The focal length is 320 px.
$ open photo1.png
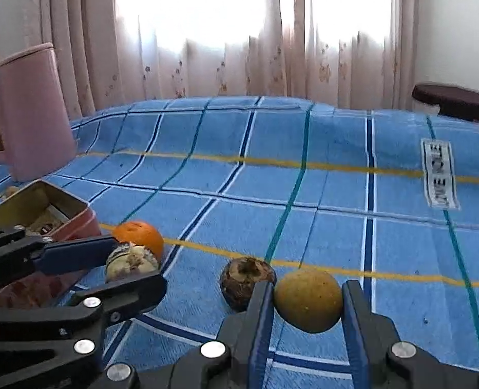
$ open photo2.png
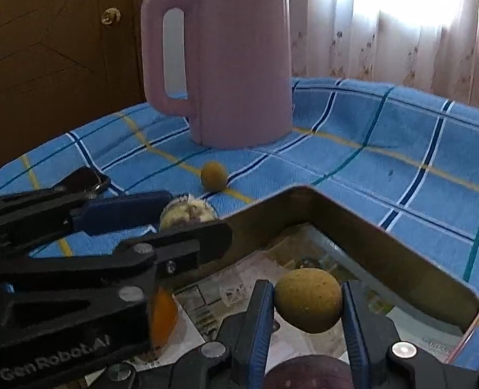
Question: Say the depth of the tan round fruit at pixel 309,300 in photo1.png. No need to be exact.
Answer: Looking through the camera, the tan round fruit at pixel 309,300 in photo1.png is about 10cm away.

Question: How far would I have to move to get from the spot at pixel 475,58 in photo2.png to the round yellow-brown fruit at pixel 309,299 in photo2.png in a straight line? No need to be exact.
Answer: Going straight from the spot at pixel 475,58 in photo2.png to the round yellow-brown fruit at pixel 309,299 in photo2.png covers 139cm.

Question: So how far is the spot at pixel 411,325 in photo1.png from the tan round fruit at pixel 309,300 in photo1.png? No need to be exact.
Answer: Between the spot at pixel 411,325 in photo1.png and the tan round fruit at pixel 309,300 in photo1.png, the distance is 10cm.

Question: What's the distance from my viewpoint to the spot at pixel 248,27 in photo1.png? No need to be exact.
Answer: Judging by eye, the spot at pixel 248,27 in photo1.png is 130cm from the camera.

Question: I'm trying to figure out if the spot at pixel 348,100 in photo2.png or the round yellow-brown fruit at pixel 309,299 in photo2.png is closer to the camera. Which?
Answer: The spot at pixel 348,100 in photo2.png and the round yellow-brown fruit at pixel 309,299 in photo2.png differ in depth, and the closer of them is the round yellow-brown fruit at pixel 309,299 in photo2.png.

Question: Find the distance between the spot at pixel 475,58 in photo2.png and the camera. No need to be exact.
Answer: The range from the camera to the spot at pixel 475,58 in photo2.png is 95cm.

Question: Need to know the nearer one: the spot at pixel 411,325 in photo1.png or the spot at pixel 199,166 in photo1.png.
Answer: Of the spot at pixel 411,325 in photo1.png and the spot at pixel 199,166 in photo1.png, nearest the camera position is the spot at pixel 411,325 in photo1.png.

